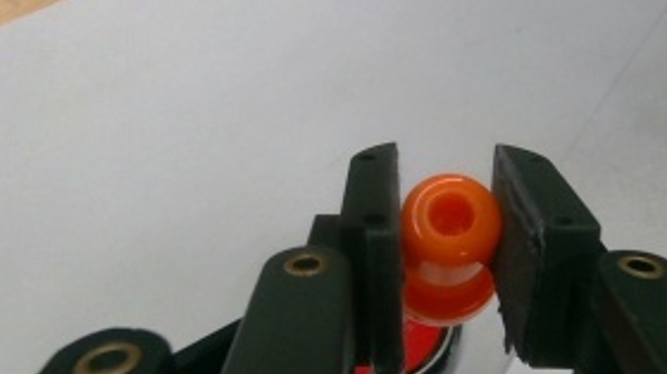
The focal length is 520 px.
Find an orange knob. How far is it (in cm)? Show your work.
Pixel: (449, 208)
Opposite edges: (450, 175), (450, 325)
Span in pixels = 325 - 175 = 150 px
Physical span ~ 3.1 cm
Distance from the camera = focal length * physical span / span in pixels = 520 * 3.1 / 150 = 10.7 cm
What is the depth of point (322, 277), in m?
0.072
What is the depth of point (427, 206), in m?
0.100
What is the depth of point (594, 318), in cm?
7.6
